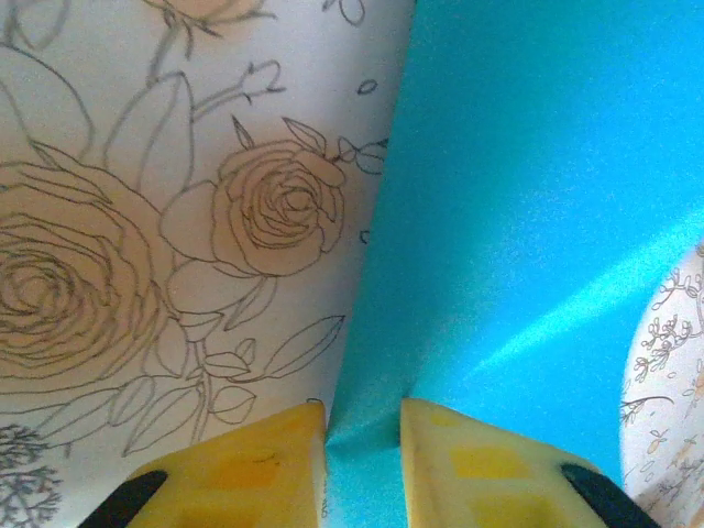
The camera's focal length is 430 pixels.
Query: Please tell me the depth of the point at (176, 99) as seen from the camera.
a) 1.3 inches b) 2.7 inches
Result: b
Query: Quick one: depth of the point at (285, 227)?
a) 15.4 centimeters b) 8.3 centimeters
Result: b
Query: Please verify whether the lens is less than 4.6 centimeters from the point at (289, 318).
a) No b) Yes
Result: a
